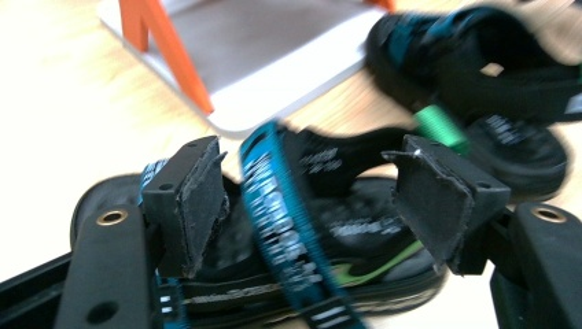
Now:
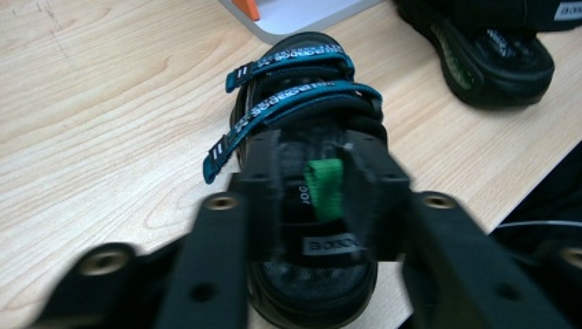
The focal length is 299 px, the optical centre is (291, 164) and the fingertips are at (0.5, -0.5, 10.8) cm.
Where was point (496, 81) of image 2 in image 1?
[507, 177]
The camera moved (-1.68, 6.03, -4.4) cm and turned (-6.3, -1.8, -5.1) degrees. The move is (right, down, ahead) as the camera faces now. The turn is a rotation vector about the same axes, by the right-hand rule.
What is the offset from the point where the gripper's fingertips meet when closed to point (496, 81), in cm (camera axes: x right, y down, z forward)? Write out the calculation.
Same point in image 1: (507, 177)
Lens distortion: small
Corrected for the turn = (507, 177) rotated by (6.3, 1.8, 5.1) degrees = (521, 164)
Parallax in y = 164 − 81 = 83 px
Pixels from centre = 164 − 164 = 0 px
Depth = (focal length × move down − pixels from centre × move ahead) ÷ parallax = (299 × 6.03 − 0 × (-4.4)) ÷ 83 = (1802.97 − 0) ÷ 83 = 1802.97 ÷ 83 = 21.7 cm
Right of the camera = (x − centre x) × depth ÷ focal length = (496 − 291) × 21.7 ÷ 299 = 14.9 cm
Down from the camera = (y − centre y) × depth ÷ focal length = (81 − 164) × 21.7 ÷ 299 = -6.0 cm
From the fingertips = (right, down, depth) − fingertips = (14.9, -6.0, 21.7) − (0.5, -0.5, 10.8) = (14.4, -5.5, 10.9) cm
Would the fingertips close on that exact spot? no
